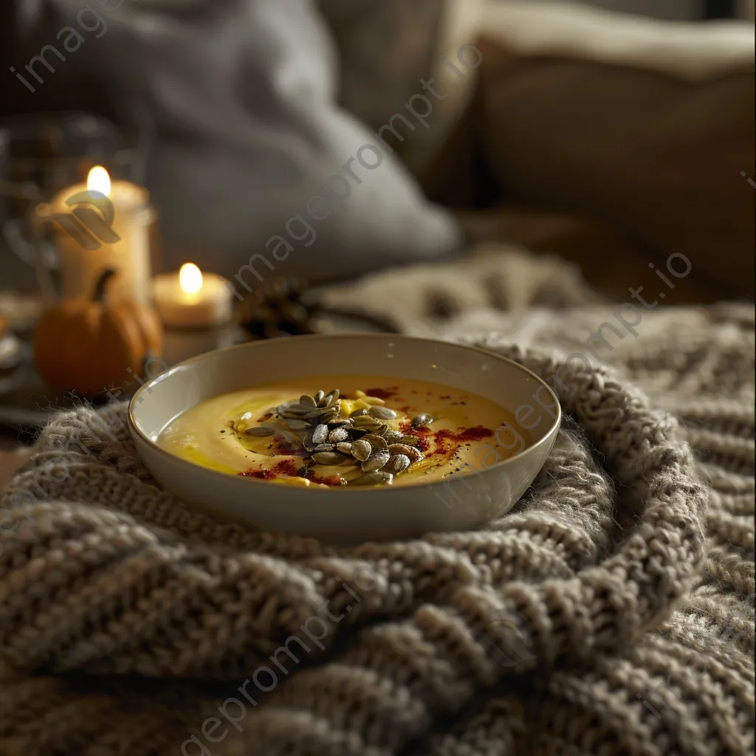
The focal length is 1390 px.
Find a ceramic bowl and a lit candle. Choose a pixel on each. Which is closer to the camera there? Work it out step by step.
Ceramic bowl: pixel (349, 500), depth ~ 57.9 cm
Lit candle: pixel (102, 237), depth ~ 112.3 cm
Depths: 57.9 < 112.3
Closer to the camera: ceramic bowl
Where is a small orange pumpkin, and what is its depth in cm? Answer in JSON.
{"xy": [95, 342], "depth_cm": 96.7}
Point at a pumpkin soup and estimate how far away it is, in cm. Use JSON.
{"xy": [345, 433], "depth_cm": 64.6}
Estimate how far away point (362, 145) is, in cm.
129.2
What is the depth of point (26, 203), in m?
1.182
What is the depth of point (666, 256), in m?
1.280
